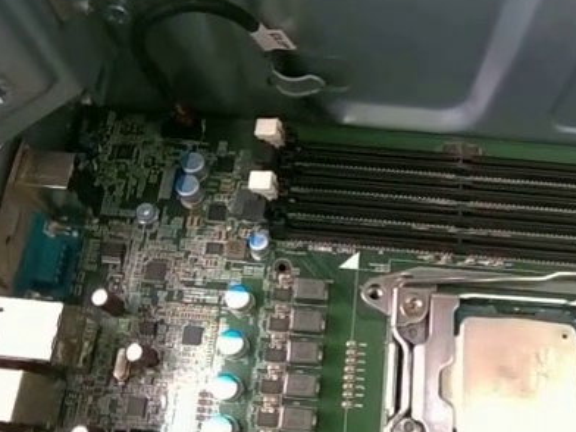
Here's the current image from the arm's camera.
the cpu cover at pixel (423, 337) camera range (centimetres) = 18
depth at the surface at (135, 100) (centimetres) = 22
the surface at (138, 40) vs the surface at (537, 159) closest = surface at (138, 40)
